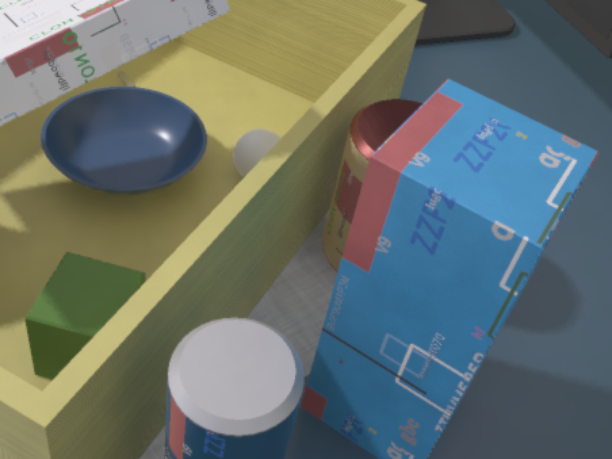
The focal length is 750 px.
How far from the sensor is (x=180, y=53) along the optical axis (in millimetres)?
656

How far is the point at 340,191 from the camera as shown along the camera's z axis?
47.4 centimetres

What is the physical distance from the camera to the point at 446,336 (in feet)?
1.10

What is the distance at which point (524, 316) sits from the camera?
51.2 cm

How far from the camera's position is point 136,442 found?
0.39m

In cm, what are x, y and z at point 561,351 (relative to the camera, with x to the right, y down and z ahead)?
(16.9, 8.0, 49.6)

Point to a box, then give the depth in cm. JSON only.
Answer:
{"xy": [436, 267], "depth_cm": 31.4}

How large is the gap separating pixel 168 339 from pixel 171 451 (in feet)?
0.20

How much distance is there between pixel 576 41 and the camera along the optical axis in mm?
788

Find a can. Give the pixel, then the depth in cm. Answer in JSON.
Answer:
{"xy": [228, 424], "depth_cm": 27.8}

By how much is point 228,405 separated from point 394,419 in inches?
5.42

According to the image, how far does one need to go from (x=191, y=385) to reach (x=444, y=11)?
0.59m

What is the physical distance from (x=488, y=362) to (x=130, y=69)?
373 mm

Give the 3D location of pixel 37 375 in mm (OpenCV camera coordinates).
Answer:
(-149, 81, 424)

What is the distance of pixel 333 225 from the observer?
1.617 feet

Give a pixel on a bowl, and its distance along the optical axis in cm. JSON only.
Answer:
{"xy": [123, 140], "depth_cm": 56.2}

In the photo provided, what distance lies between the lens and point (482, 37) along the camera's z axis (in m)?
0.76
